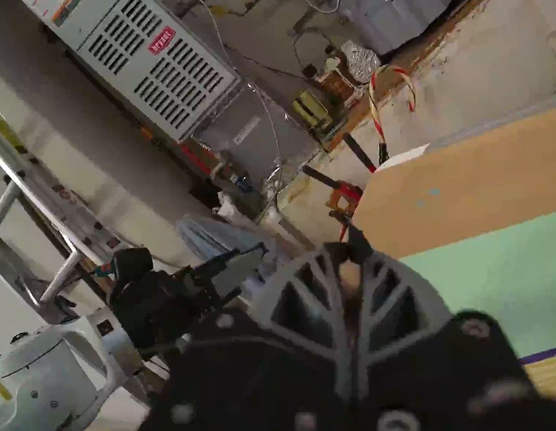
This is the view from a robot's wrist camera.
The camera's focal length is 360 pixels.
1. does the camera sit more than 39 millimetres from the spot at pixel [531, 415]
yes
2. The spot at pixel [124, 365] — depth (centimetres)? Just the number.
37.5
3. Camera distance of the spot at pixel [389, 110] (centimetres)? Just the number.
136.7
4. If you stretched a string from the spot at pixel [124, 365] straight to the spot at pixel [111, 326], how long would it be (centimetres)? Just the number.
4.1
